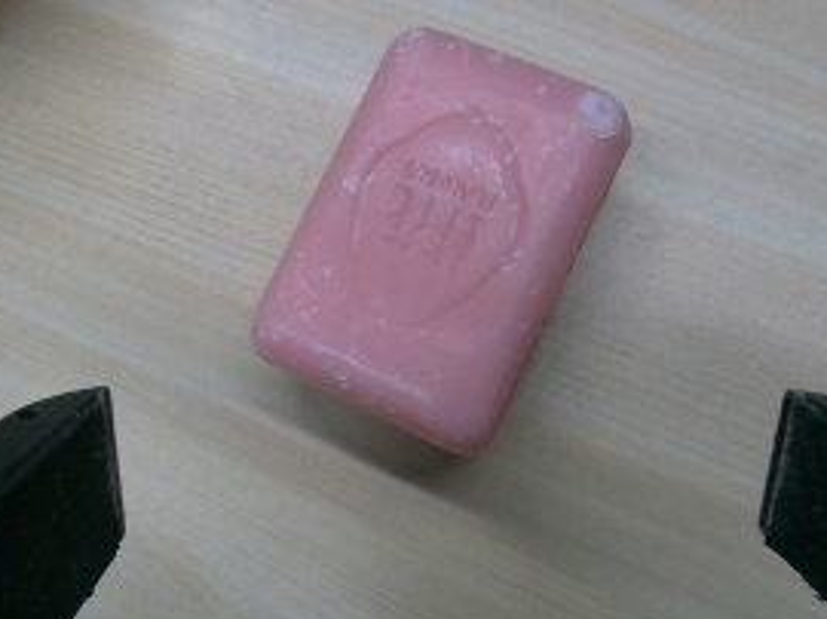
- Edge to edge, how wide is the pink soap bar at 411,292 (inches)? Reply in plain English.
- 2.0 inches, roughly.
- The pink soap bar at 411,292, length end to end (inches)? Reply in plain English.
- About 2.9 inches, I think.
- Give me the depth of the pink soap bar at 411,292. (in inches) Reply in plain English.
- It's 4.9 inches away.
